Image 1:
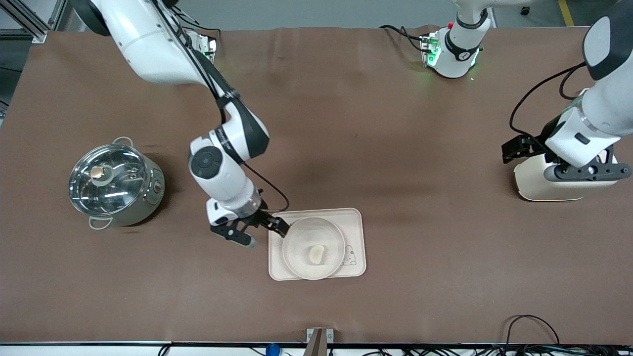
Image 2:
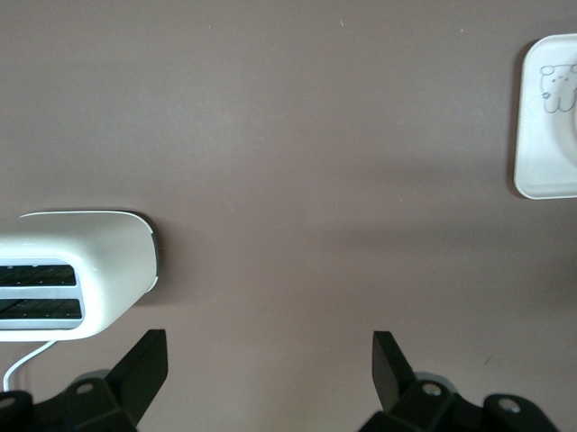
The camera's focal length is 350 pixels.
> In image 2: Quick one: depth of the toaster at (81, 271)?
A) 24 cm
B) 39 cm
B
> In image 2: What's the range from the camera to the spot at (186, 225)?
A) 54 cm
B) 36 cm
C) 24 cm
A
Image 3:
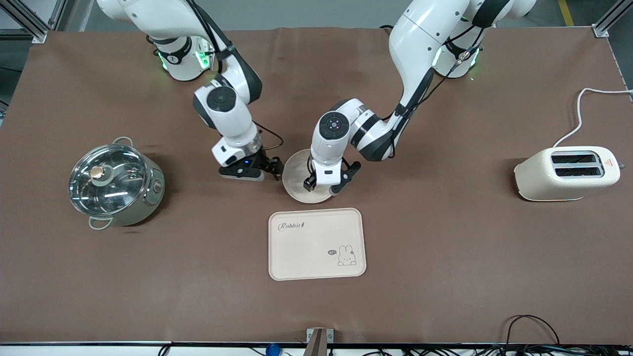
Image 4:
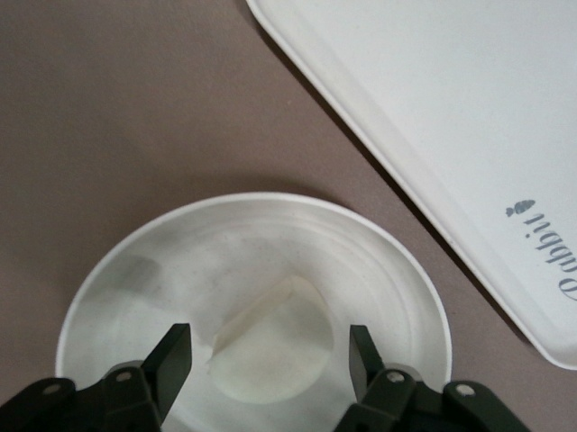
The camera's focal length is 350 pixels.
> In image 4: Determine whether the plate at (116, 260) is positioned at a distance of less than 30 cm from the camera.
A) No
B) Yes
B
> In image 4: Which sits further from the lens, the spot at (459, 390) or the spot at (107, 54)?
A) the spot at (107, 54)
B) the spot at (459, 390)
A
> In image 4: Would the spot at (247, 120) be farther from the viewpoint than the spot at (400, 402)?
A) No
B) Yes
B
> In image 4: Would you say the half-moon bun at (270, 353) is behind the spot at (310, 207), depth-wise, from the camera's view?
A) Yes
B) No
A
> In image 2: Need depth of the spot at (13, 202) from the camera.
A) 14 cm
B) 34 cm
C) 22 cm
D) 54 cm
D
